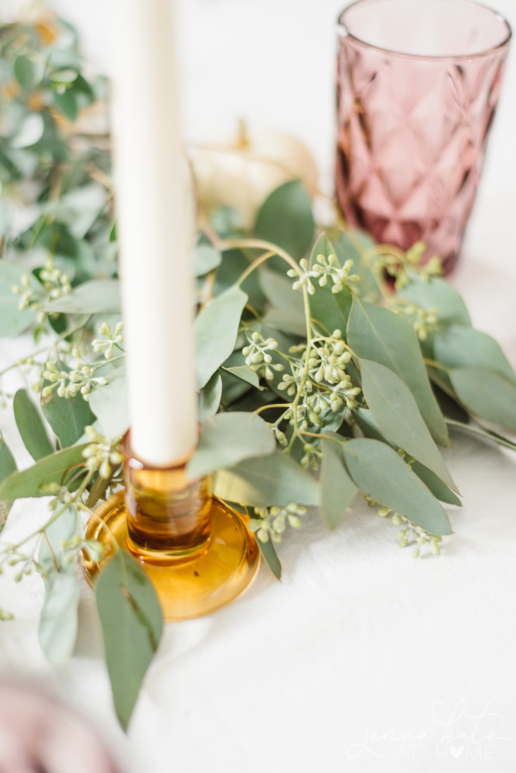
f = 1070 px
Q: Check which of the green leaf located at column 127, row 628 and the white pumpkin is farther from the camera.
A: The white pumpkin
Q: Before I go further, how long is the green leaf located at column 127, row 628?
A: 0.055 metres
Q: What width must the gripper clear to close on the candle holder base?
A: 0.061 metres
Q: Hey, how wide's the white pumpkin?
A: 0.065 metres
Q: The amber glass candle holder width?
A: 0.055 metres
Q: Roughly how far is the eucalyptus stem located at column 305, row 369 from the white pumpkin located at column 250, row 170 in the actual scene?
A: 0.229 metres
